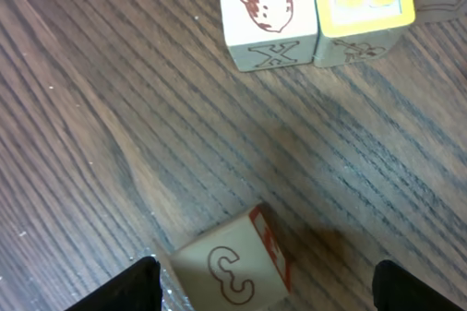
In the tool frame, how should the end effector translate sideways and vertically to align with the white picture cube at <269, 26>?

0.001 m left; 0.072 m up

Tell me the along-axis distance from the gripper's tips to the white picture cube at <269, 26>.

0.035 m

